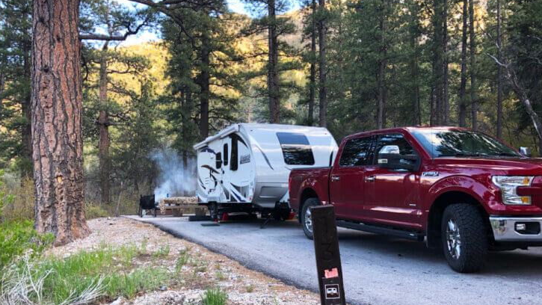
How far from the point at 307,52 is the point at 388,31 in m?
9.31

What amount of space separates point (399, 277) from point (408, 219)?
3.80 feet

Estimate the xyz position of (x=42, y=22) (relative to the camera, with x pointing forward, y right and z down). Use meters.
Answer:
(9.15, -4.88, -2.78)

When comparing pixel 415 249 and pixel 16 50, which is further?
pixel 16 50

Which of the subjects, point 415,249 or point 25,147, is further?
point 25,147

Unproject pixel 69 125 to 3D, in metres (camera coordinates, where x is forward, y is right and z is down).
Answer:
(9.32, -4.37, -0.58)

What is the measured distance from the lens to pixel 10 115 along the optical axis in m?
35.7

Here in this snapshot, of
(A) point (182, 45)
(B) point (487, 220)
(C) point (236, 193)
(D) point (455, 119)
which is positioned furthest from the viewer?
(D) point (455, 119)

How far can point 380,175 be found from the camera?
23.9 ft

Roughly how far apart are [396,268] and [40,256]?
498 centimetres

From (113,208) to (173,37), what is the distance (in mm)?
10689

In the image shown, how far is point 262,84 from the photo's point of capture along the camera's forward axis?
34.3 m

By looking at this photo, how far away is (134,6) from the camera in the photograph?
15275mm

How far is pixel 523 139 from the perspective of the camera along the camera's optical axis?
28.7 metres

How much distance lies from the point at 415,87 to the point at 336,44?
34.5ft

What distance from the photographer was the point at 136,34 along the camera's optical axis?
45.0 feet

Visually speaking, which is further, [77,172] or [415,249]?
[77,172]

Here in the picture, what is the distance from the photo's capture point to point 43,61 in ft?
29.8

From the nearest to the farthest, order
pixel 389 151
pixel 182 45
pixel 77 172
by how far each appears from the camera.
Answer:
pixel 389 151, pixel 77 172, pixel 182 45

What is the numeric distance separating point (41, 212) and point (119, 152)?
2161cm

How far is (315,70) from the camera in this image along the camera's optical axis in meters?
27.3

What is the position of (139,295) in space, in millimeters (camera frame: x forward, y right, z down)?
(4672, -1432, 1558)

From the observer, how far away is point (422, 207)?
6.37 m
